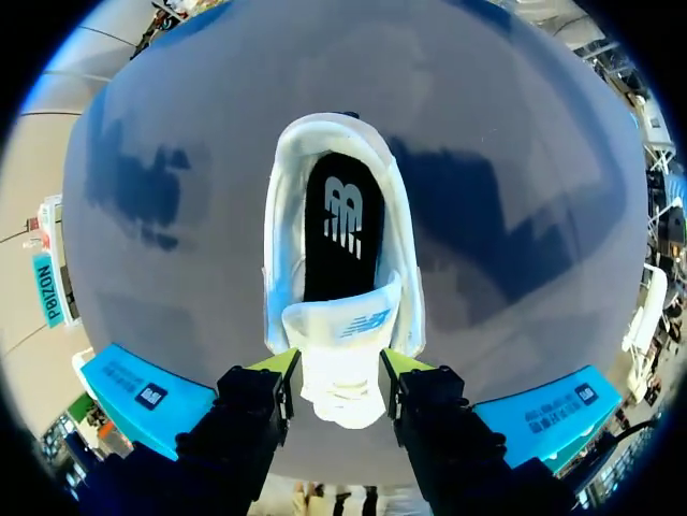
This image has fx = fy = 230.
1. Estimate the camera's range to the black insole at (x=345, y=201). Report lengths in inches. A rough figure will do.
It's 6in away.
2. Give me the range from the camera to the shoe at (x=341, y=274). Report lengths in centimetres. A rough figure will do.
The depth is 18cm.
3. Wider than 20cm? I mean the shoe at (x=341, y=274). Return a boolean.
false
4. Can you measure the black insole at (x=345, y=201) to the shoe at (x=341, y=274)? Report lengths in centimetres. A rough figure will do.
That's roughly 6cm.
